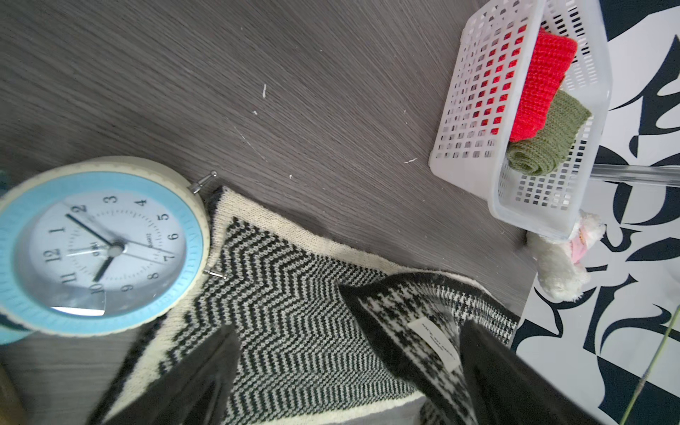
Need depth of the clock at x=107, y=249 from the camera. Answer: 0.117 metres
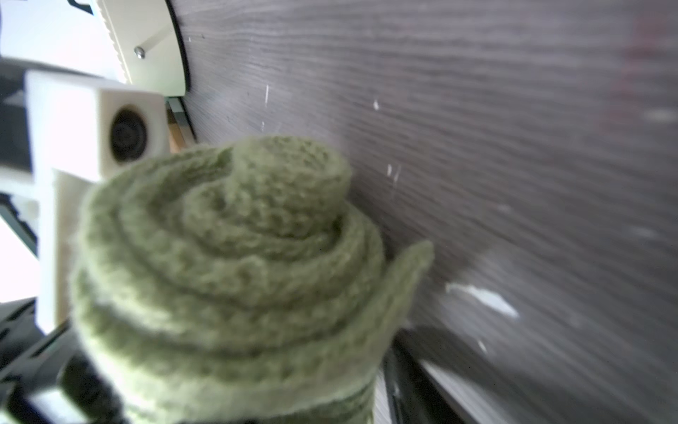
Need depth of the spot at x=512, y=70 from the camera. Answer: 0.039 metres
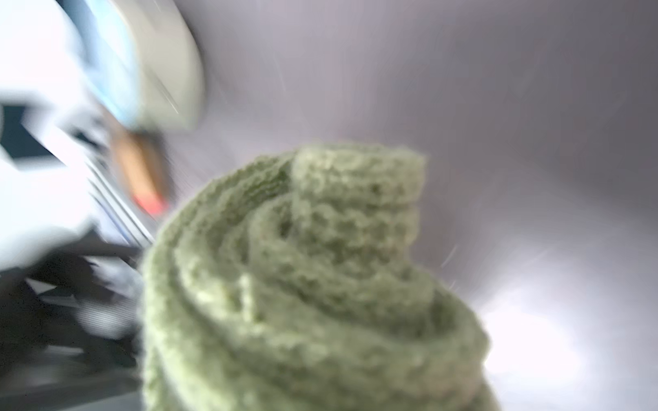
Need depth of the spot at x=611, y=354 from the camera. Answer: 0.111 metres
